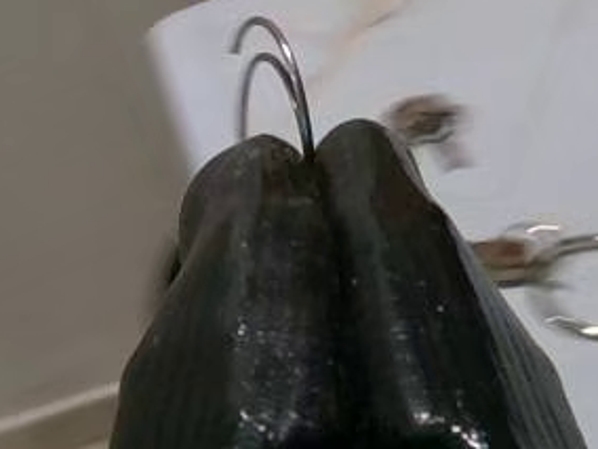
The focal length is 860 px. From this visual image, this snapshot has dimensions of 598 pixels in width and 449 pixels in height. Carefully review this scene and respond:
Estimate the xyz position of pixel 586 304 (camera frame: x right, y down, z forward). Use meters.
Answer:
(0.083, 0.023, 0.256)

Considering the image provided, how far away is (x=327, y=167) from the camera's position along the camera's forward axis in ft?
0.293

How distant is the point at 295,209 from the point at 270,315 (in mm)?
14

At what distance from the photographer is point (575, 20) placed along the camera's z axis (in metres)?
0.396

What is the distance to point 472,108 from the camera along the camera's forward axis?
365mm

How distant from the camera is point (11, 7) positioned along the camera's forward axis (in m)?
0.901

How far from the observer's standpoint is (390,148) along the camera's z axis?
0.092 metres

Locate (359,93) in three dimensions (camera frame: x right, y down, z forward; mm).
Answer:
(28, -61, 395)

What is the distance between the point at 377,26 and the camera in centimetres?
45.3

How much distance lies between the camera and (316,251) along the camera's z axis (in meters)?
0.072

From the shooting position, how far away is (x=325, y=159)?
0.299ft

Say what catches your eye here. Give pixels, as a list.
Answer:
- thin wire ring (274, 72)
